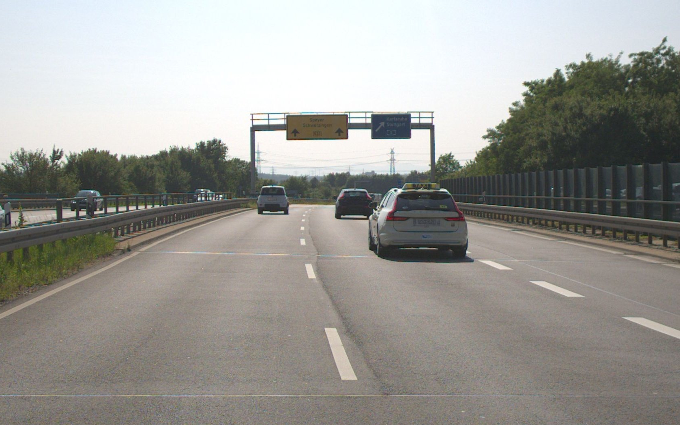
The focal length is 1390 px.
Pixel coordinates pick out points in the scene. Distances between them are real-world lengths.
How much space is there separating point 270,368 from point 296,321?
3922 mm

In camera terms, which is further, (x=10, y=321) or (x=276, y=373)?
(x=10, y=321)

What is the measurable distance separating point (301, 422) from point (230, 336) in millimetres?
5038

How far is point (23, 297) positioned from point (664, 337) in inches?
330

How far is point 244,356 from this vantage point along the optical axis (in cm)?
1235

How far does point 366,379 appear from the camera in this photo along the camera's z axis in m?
10.9

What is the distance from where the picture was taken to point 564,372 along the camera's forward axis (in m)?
11.5

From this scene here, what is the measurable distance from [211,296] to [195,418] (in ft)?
32.2

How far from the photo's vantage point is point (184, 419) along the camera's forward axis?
901 cm

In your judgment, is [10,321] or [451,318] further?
[451,318]

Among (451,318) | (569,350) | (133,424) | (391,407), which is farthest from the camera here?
(451,318)

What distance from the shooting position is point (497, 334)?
1459 cm

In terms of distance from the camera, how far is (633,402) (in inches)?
394

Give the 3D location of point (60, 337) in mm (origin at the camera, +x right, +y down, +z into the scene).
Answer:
(-2730, 1209, 13559)

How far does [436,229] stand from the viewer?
90.2ft

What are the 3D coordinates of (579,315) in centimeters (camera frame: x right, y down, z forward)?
(288, 123, 1673)

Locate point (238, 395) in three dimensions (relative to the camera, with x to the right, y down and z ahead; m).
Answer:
(-0.74, 1.31, 10.07)

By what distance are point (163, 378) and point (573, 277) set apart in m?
14.0

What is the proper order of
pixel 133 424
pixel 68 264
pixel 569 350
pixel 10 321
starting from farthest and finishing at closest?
pixel 68 264
pixel 10 321
pixel 569 350
pixel 133 424

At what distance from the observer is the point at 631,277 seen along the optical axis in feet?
77.5

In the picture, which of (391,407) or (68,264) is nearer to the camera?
(391,407)

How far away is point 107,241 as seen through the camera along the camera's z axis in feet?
93.8

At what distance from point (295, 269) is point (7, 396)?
14.8 meters
